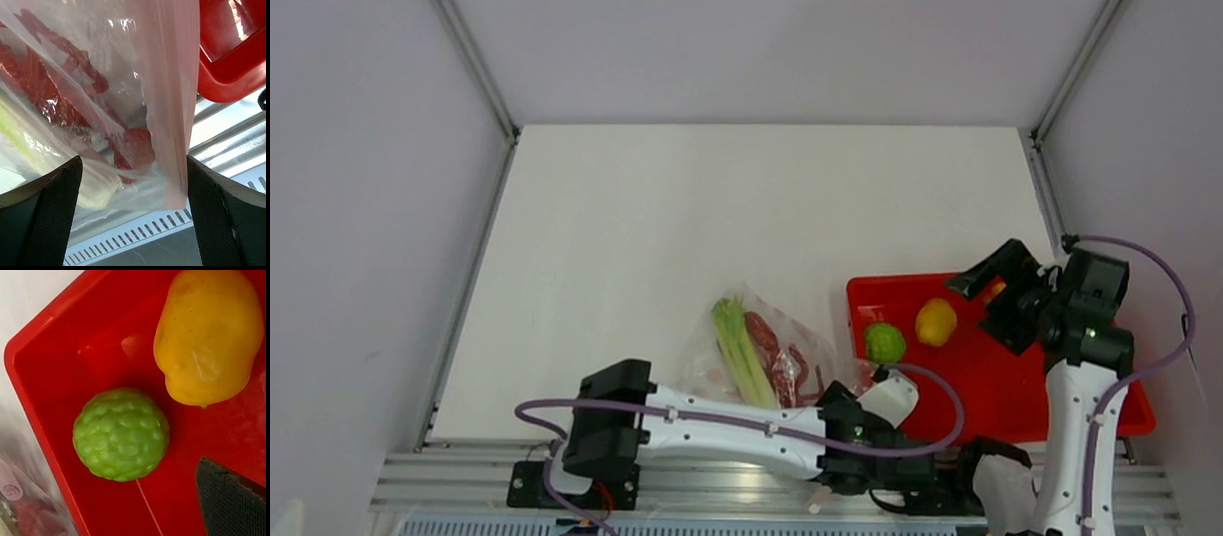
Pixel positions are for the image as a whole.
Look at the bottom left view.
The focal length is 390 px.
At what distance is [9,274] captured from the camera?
16.14 inches

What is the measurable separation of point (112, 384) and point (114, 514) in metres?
0.119

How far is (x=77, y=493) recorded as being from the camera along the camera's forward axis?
322 millimetres

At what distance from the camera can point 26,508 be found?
0.386 metres

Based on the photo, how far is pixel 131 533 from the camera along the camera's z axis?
34.6 centimetres

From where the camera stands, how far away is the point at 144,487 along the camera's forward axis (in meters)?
0.366

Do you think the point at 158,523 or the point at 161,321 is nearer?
the point at 161,321

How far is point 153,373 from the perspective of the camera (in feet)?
1.096

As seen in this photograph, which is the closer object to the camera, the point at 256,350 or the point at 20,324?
the point at 256,350

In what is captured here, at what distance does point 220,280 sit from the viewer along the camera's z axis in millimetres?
249

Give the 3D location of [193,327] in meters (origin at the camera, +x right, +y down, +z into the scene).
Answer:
(0.037, -0.047, 0.248)

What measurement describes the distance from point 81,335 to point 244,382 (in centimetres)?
15.4

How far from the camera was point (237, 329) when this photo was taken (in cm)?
24.6

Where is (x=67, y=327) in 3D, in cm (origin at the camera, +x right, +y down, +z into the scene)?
(-5.6, -6.3, 32.0)

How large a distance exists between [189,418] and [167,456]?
4.3 centimetres

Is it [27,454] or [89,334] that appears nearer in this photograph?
[89,334]
